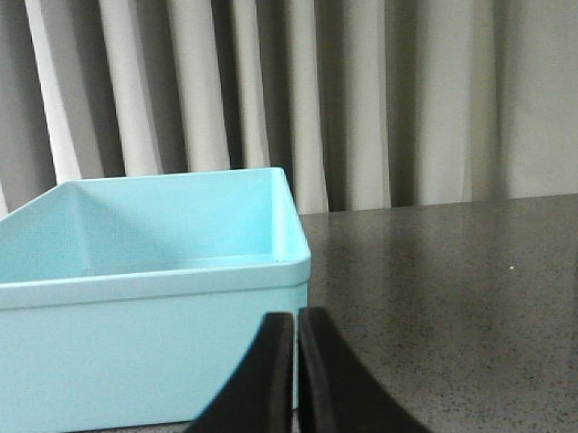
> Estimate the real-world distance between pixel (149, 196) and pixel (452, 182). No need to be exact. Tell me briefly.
As the crow flies, pixel (149, 196) to pixel (452, 182) is 438 millimetres.
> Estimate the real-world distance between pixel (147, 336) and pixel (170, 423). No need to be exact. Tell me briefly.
As the crow flies, pixel (147, 336) to pixel (170, 423) is 63 millimetres.
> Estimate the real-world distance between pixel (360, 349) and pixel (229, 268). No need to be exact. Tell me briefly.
As the crow flies, pixel (360, 349) to pixel (229, 268) is 155 millimetres.
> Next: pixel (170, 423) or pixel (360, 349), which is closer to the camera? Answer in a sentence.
In the depth comparison of pixel (170, 423) and pixel (360, 349), the closer one is pixel (170, 423).
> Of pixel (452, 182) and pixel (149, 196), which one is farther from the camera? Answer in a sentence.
Of pixel (149, 196) and pixel (452, 182), the one sitting further away is pixel (452, 182).
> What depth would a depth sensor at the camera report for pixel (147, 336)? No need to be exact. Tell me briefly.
By my estimate, pixel (147, 336) is 308 millimetres from the camera.
